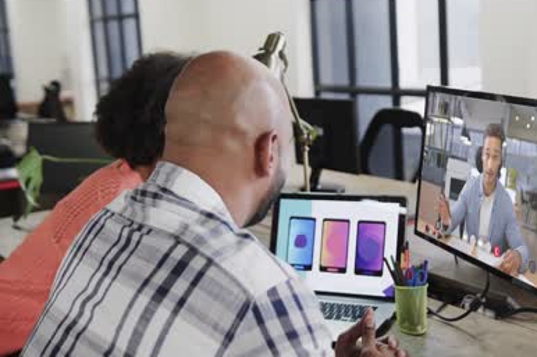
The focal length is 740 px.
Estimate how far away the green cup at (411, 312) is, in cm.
145.2
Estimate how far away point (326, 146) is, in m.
2.760
